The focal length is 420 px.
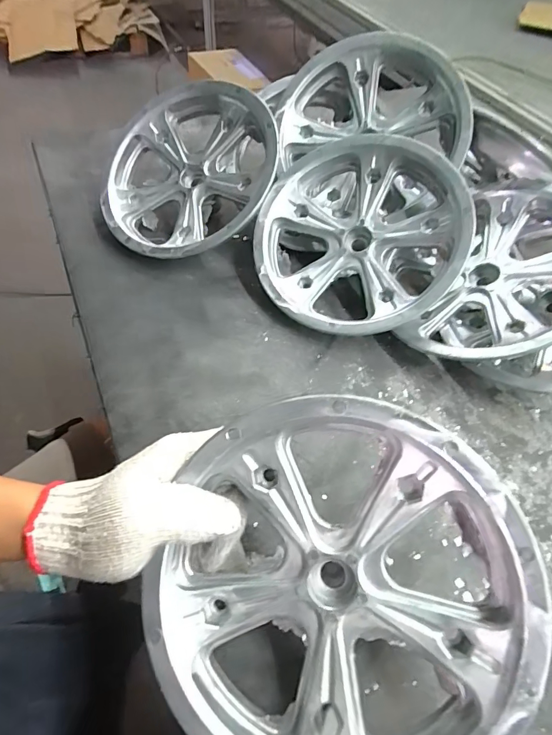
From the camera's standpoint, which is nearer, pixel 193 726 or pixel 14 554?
pixel 193 726

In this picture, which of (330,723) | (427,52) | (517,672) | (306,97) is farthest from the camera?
(306,97)

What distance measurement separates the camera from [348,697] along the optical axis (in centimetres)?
24.0

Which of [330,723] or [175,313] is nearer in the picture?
[330,723]

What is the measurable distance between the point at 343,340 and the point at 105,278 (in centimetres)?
26.4

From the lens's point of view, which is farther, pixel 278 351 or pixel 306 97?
pixel 306 97

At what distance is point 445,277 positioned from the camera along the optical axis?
1.270 feet

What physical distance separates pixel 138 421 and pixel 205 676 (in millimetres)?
194

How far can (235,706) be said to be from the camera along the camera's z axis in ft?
0.81

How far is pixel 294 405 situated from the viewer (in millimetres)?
244

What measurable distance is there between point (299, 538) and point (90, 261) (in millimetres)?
369

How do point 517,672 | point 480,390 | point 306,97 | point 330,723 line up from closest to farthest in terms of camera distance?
point 517,672 → point 330,723 → point 480,390 → point 306,97

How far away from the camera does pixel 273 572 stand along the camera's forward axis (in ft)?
0.84

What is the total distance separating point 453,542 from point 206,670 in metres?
0.20

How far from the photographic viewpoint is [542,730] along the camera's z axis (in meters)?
0.26

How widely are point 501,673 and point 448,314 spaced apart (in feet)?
1.00

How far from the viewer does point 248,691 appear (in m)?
0.26

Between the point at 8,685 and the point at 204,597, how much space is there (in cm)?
22.9

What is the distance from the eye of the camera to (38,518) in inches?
9.76

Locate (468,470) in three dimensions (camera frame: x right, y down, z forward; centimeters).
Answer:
(10.5, 5.6, 22.7)

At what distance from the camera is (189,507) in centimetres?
23.5

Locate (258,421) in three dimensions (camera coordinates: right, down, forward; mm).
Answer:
(-10, 32, 247)

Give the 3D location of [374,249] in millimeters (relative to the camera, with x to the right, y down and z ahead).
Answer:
(103, -123, 433)
